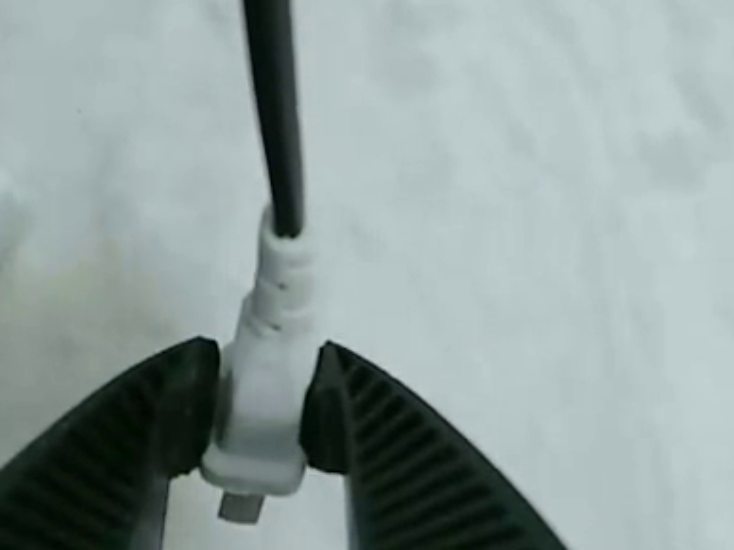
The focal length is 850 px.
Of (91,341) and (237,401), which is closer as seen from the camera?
(237,401)

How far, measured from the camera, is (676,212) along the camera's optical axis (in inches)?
7.16

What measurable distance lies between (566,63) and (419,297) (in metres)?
0.06

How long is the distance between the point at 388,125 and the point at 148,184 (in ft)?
0.17

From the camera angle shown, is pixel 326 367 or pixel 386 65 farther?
pixel 386 65

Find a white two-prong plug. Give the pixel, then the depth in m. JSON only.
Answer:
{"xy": [269, 324], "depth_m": 0.123}

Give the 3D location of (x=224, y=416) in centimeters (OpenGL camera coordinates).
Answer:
(-2.2, -2.2, -12.8)

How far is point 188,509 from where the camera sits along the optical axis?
172 millimetres

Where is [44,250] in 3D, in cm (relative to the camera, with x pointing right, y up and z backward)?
(-6.8, 0.5, -17.7)

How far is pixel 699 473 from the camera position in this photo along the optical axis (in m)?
0.18

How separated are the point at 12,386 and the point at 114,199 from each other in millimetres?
44

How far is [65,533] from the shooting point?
0.09 metres

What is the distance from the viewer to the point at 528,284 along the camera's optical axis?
17.9cm

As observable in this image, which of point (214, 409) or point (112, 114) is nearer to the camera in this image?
point (214, 409)

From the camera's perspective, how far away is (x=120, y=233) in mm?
178

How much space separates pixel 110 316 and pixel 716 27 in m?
0.14

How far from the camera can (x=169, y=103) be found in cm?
18.1

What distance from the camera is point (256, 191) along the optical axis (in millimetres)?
180
